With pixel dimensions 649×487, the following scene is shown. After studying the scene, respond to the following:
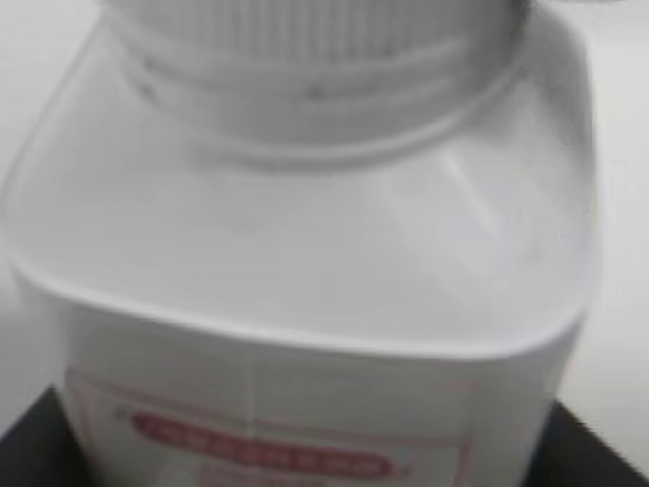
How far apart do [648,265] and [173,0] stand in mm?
150

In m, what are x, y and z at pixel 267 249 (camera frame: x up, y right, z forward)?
(0.000, -0.005, 0.076)

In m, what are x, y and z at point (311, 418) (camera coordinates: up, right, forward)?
(-0.016, -0.001, 0.082)

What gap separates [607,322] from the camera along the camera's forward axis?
18.4 centimetres

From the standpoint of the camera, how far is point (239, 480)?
3.60 inches

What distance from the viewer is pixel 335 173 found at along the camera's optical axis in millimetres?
76

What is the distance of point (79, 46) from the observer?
22.8 cm

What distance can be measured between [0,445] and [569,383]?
0.111 meters

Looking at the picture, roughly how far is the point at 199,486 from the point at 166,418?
0.038 feet

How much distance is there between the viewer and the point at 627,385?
175 millimetres

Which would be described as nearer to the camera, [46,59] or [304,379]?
[304,379]

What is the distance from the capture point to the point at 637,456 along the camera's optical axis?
0.167 metres

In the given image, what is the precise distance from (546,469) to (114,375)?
47 mm

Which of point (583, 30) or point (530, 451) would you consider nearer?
point (530, 451)

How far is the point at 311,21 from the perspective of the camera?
2.60 inches

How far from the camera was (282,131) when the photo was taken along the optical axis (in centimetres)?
7.4

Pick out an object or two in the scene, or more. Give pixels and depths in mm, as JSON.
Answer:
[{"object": "bottle", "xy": [300, 267], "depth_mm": 76}]
